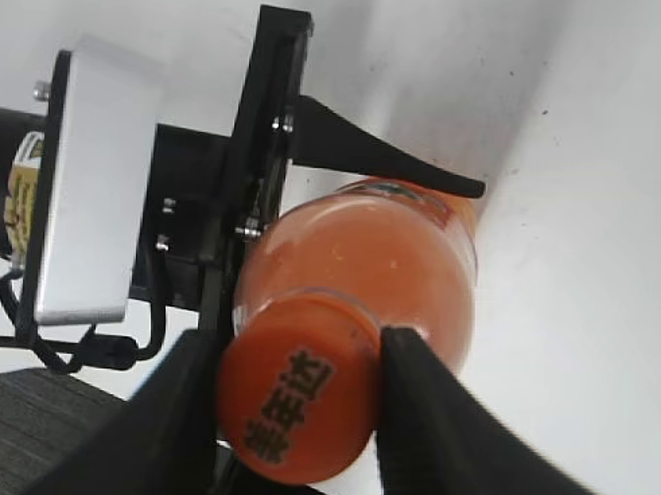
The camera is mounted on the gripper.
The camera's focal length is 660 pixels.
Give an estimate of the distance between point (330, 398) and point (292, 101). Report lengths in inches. Approx. 5.7 inches.
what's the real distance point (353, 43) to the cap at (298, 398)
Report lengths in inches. Approx. 10.5 inches.
